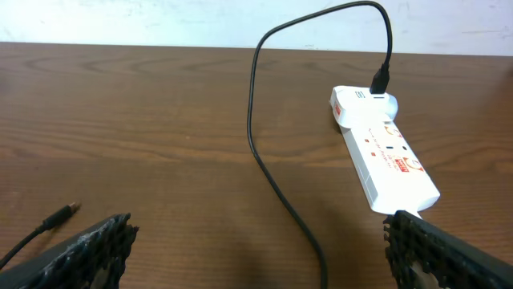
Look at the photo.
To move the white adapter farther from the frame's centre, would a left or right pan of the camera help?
left

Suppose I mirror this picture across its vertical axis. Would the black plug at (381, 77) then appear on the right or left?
left

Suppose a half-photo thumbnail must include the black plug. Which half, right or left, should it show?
right

